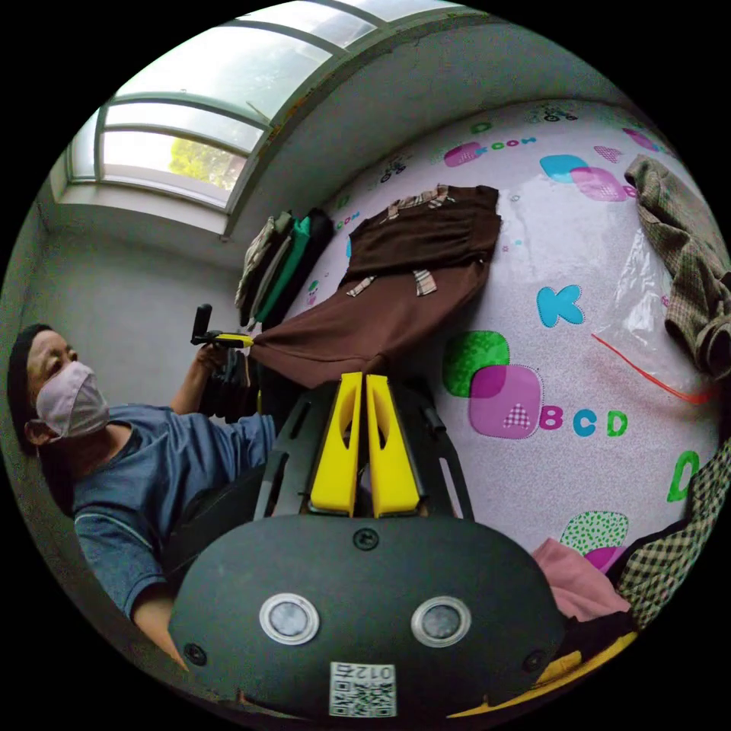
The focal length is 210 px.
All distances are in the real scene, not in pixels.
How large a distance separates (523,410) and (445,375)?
0.534ft

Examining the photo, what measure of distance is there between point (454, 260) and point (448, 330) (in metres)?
0.149

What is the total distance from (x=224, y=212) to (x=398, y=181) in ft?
5.035

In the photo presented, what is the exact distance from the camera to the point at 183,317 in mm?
1535

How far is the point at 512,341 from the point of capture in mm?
323

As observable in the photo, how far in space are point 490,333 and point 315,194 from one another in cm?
122.6

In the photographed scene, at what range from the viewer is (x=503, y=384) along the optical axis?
0.326 m

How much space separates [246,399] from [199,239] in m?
1.518

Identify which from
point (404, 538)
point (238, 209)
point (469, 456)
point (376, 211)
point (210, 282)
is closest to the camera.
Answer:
point (404, 538)

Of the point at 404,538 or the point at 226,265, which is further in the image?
the point at 226,265

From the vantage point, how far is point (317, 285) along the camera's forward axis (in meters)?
0.854

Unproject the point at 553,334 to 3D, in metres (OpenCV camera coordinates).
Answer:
(0.312, -0.063, 0.272)

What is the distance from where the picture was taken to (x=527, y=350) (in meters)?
0.302

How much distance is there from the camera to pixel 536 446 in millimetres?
269

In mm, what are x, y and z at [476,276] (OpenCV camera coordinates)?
(214, -186, 360)

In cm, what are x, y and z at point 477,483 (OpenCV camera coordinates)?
(20.0, 20.0, 32.4)

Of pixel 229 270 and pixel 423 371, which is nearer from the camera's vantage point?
pixel 423 371

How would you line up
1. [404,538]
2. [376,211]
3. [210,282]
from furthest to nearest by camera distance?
[210,282], [376,211], [404,538]

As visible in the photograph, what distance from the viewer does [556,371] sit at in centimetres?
26.4

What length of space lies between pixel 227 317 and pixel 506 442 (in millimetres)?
2328

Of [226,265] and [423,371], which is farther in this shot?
[226,265]

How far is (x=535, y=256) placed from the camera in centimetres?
29.5

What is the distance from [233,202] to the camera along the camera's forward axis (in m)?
1.122
